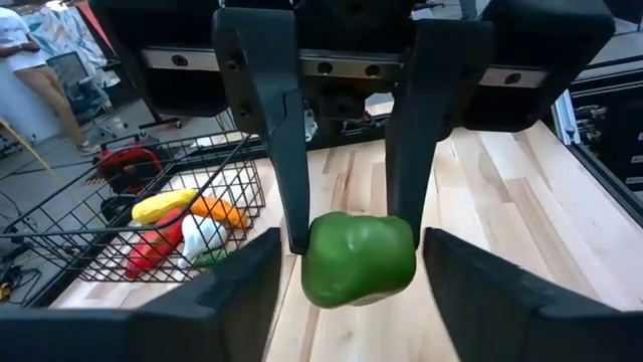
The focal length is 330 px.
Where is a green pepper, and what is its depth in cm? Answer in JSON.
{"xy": [358, 260], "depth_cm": 8.4}
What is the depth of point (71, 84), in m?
4.45
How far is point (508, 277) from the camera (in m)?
0.07
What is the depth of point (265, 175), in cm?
61.1
